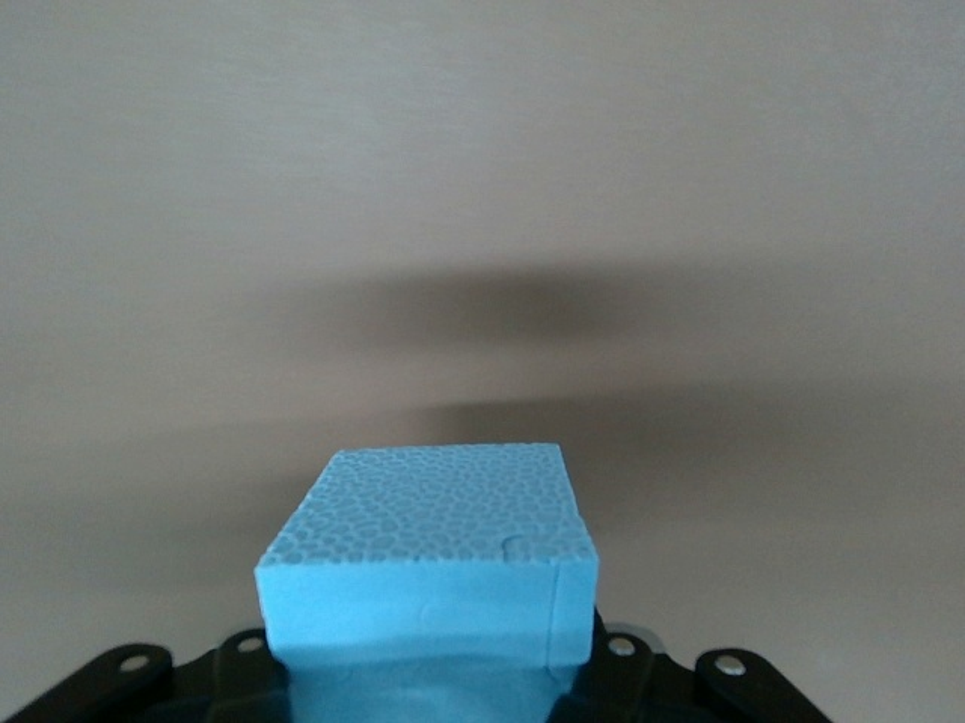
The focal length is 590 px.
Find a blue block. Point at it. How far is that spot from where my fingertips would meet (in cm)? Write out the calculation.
Where the fingertips would meet: pixel (450, 588), depth ≈ 16.4 cm
Blue block: pixel (419, 553), depth ≈ 10.1 cm
Ahead = object depth − fingertip depth = 10.1 − 16.4 = -6.3 cm
Right of the fingertips ≈ -0.1 cm
Down from the fingertips ≈ -3.0 cm
Total distance = √(ahead² + right² + down²) = √((-6.3)² + (-0.1)² + (-3.0)²) = 7.0 cm
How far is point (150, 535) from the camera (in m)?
0.24
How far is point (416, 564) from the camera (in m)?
0.10
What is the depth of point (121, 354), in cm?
21.6
